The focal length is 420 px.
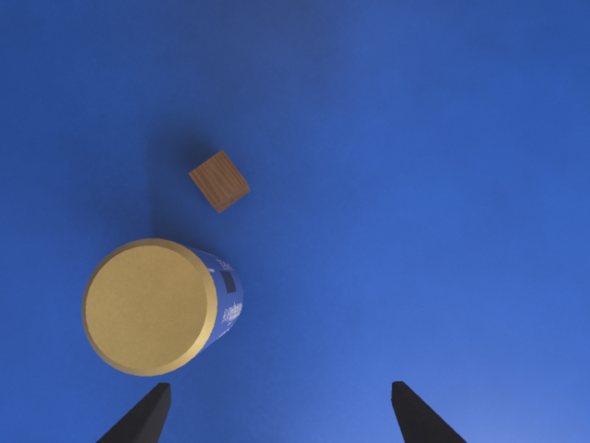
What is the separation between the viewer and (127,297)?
0.666 feet

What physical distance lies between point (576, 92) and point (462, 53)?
0.325ft

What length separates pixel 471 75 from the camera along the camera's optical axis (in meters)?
0.351

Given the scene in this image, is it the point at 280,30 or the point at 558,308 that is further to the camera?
the point at 280,30

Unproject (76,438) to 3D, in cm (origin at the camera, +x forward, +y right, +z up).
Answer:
(30.8, -15.9, -15.8)

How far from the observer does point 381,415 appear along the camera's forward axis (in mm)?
312

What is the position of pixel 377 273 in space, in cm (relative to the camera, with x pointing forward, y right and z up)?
(32.7, 6.4, -4.0)

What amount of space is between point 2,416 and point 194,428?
0.461ft

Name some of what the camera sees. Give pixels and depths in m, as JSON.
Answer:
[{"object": "can", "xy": [158, 305], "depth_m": 0.202}, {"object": "cube", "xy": [219, 181], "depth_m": 0.305}]

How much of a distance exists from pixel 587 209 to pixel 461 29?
0.587ft

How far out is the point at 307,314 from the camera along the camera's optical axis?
0.322m

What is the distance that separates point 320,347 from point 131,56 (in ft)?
0.917

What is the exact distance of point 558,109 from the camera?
0.347 meters

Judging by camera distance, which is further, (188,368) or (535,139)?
(535,139)

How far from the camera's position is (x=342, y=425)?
31.1 cm

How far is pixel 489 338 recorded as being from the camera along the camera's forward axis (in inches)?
12.64

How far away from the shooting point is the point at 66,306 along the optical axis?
32.1 cm

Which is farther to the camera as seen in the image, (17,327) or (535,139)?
(535,139)
